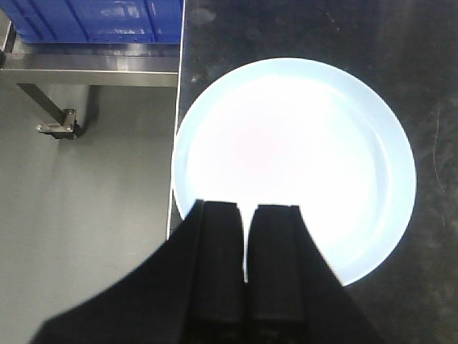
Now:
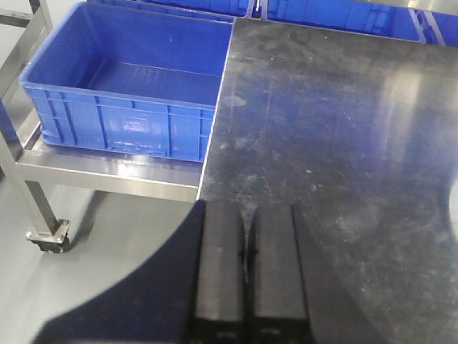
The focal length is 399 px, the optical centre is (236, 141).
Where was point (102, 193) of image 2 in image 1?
hidden
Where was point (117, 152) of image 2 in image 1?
[100, 43]
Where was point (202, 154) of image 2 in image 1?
hidden
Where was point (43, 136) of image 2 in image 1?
[19, 35]
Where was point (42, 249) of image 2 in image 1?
[56, 138]
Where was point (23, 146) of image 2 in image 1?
[3, 50]
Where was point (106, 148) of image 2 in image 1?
[88, 40]
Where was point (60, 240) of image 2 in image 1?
[71, 129]
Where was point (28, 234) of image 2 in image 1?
[39, 127]
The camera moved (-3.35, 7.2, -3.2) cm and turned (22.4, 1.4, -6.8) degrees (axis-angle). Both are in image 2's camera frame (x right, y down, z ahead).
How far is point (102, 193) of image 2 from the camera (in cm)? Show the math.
Same point in image 1: hidden, so can't triangulate
Depth by eye ~ 130.9 cm
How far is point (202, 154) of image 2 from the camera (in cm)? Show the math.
Same point in image 1: hidden, so can't triangulate
Depth by eye ~ 86.0 cm
